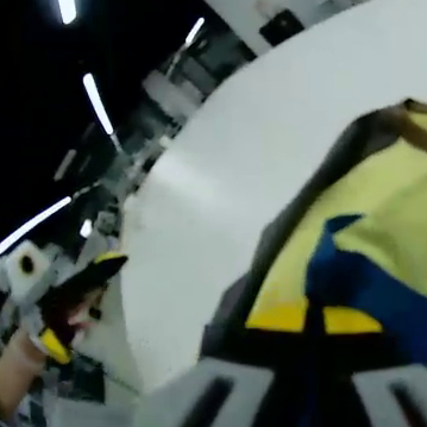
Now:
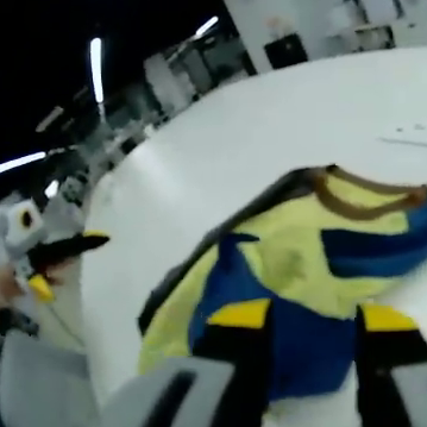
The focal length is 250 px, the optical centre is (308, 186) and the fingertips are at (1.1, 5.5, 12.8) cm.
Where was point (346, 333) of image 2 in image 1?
out of view
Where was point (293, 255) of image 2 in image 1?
out of view
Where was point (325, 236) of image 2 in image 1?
out of view
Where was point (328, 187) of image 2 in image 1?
[419, 125]
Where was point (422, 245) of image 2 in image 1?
out of view
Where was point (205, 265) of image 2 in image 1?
[291, 277]
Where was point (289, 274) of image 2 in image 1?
out of view
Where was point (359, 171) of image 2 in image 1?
out of view
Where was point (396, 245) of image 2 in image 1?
out of view
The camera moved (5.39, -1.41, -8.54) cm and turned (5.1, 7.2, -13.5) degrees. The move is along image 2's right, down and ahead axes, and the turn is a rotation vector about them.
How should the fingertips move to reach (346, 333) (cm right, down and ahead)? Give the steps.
Match in image 1: out of view, so can't triangulate
Estimated depth ≈ 15.3 cm
Right of the camera ≈ 2.7 cm
Down from the camera ≈ 10.3 cm
Offset = (right, down, depth) - fingertips = (2.7, 10.3, 15.3) - (1.1, 5.5, 12.8) = (1.6, 4.8, 2.5) cm
Between the fingers? no
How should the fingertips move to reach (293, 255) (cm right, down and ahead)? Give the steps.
Match in image 1: out of view, so can't triangulate
Estimated depth ≈ 16.5 cm
Right of the camera = (x - centre x) × depth / focal length = (293 - 308) × 16.5 / 250 = -1.0 cm
Down from the camera = (y - centre y) × depth / focal length = (255 - 186) × 16.5 / 250 = 4.6 cm
Offset = (right, down, depth) - fingertips = (-1.0, 4.6, 16.5) - (1.1, 5.5, 12.8) = (-2.1, -0.9, 3.7) cm
Between the fingers? no
